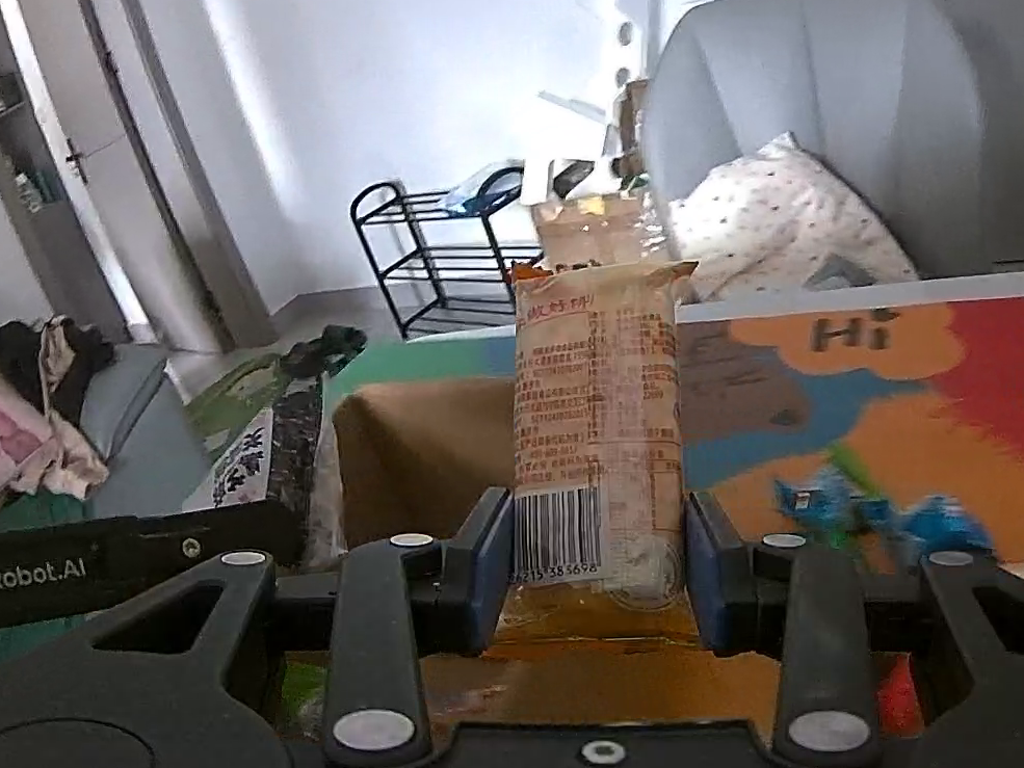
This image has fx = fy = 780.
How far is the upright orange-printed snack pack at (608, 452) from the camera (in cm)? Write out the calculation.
Real size ≈ 3.1 cm
Opposite edges: (516, 452), (680, 453)
Size in the image = √((680 − 516)² + (453 − 452)²) = 164 px
Depth = focal length × real size / size in the image = 780 × 3.1 / 164 = 14.7 cm
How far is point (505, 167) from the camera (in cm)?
206.1
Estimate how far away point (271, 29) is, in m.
2.35
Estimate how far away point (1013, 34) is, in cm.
153.9
